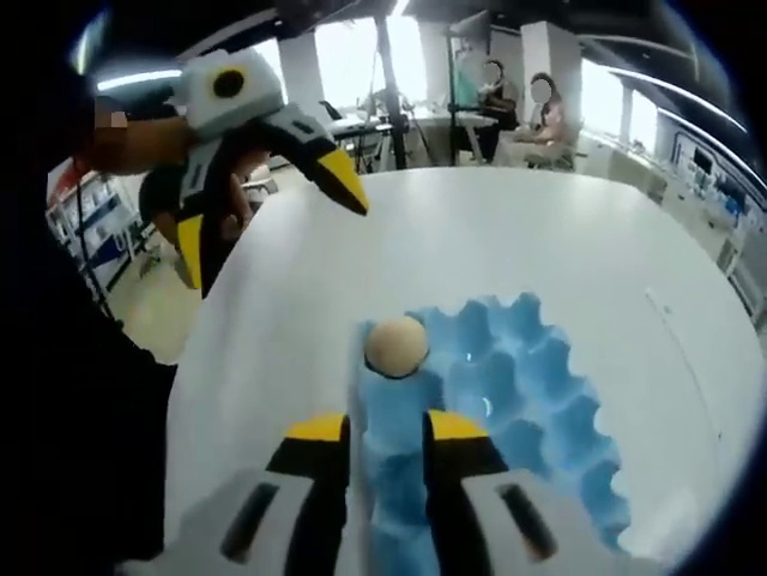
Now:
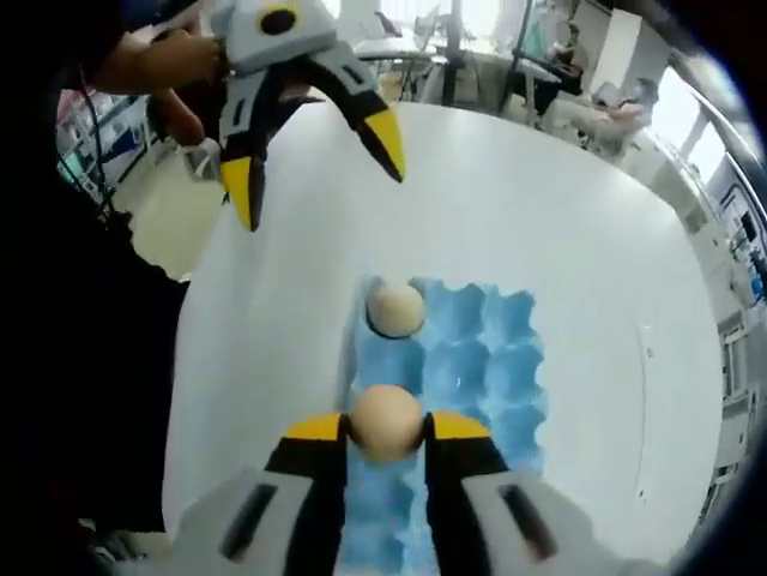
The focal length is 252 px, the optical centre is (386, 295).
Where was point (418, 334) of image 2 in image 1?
[428, 362]
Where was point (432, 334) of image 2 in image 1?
[443, 359]
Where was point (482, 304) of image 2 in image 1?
[487, 317]
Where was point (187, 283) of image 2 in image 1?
[175, 366]
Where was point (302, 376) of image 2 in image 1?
hidden
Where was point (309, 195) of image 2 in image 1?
[288, 267]
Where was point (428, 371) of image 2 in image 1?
[450, 399]
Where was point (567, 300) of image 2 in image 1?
[570, 294]
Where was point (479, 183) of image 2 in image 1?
[449, 221]
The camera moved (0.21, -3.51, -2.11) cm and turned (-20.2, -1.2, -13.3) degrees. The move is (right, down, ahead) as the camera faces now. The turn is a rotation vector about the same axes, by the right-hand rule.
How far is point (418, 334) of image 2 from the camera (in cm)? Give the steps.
In image 1: (428, 362)
Lens distortion: small
With the camera's turn undone = (428, 362) rotated by (20.2, 1.2, 13.3) degrees = (426, 281)
Parallax in y = 281 - 334 = -53 px
Pixels from centre = 281 - 295 = -14 px
Depth = (focal length * move down - pixels from centre * move ahead) / parallax = (252 * (-3.51) - (-14) * (-2.11)) / (-53) = (-884.52 - 29.54) / (-53) = -914.06 / (-53) = 17.2 cm
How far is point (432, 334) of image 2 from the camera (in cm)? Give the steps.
In image 1: (443, 359)
Lens distortion: small
With the camera's turn undone = (443, 359) rotated by (20.2, 1.2, 13.3) degrees = (441, 281)
Parallax in y = 281 - 334 = -53 px
Pixels from centre = 281 - 295 = -14 px
Depth = (focal length * move down - pixels from centre * move ahead) / parallax = (252 * (-3.51) - (-14) * (-2.11)) / (-53) = (-884.52 - 29.54) / (-53) = -914.06 / (-53) = 17.2 cm
